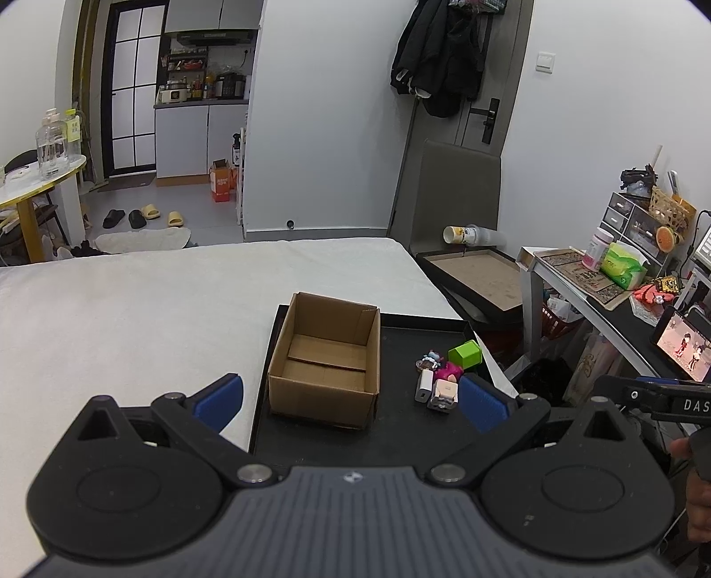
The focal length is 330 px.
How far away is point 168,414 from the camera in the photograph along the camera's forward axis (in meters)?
0.08

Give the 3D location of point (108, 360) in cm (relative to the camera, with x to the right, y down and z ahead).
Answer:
(-46.0, 11.8, 49.8)

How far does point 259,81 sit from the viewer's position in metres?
1.39

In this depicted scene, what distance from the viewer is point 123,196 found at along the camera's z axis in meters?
2.26

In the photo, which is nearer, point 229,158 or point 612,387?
point 612,387

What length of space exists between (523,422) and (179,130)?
3.04m

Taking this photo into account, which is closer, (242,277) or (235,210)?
(242,277)

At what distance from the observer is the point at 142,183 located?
252.9 centimetres

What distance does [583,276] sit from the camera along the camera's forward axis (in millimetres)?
556

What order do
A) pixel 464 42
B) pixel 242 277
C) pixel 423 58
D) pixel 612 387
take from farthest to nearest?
pixel 423 58 → pixel 464 42 → pixel 242 277 → pixel 612 387

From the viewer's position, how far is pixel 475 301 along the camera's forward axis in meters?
0.84

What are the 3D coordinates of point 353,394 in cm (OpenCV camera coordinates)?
(0.4, 12.7, 42.7)

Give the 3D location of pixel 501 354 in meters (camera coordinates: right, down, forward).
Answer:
(0.509, 0.190, 1.026)

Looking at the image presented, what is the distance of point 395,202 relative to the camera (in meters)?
2.04

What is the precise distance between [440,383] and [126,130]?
3.53m

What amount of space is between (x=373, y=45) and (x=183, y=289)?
1.58m

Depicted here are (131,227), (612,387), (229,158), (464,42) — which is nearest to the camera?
(612,387)

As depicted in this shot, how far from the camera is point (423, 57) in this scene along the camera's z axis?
1212 millimetres

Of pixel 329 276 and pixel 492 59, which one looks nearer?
pixel 329 276

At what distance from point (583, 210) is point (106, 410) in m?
1.18

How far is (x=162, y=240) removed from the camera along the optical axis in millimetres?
1720

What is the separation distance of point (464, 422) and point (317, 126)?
164.4 cm

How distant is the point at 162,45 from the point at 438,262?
3.21m
